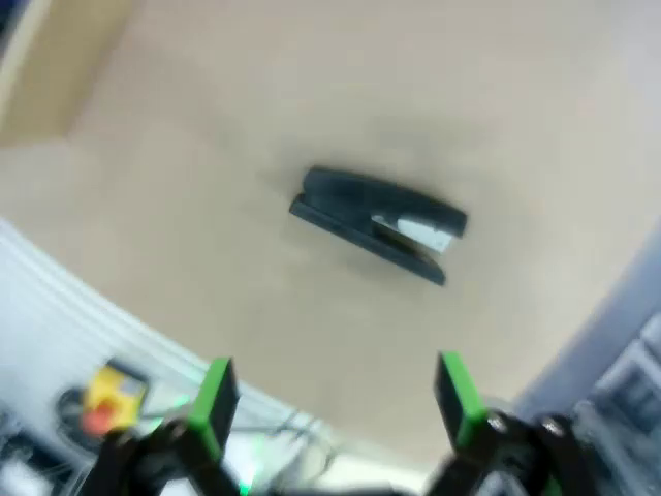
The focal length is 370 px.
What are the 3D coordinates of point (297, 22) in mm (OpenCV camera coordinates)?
(-23, -156, 218)

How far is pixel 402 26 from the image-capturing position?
218 millimetres

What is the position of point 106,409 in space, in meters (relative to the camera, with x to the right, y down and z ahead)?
(-0.310, 0.214, 0.422)

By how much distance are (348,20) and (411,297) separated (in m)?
0.212

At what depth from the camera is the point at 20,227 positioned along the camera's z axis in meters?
0.272

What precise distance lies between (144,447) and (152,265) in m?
0.224

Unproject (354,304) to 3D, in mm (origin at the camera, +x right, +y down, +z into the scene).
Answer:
(18, 39, 295)

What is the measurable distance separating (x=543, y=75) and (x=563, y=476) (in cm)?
26.5

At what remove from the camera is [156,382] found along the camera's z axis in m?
0.498

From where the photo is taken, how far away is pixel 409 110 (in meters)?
0.240

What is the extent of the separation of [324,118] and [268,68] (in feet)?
0.172

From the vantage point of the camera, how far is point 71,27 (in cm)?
16.4

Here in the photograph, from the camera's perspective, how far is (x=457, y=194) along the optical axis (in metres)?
0.261

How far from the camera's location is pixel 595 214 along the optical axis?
0.265 meters

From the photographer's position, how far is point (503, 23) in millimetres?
213

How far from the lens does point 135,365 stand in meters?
0.489

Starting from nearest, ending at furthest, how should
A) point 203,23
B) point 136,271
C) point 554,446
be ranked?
point 554,446, point 203,23, point 136,271

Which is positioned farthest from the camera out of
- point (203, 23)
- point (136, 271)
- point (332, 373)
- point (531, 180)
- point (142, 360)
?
point (142, 360)

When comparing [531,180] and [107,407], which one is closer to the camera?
[531,180]

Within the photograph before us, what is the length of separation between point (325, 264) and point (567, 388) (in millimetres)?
1341

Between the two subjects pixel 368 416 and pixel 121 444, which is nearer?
pixel 121 444

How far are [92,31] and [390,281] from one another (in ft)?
0.957

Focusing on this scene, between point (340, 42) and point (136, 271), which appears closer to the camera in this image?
point (340, 42)
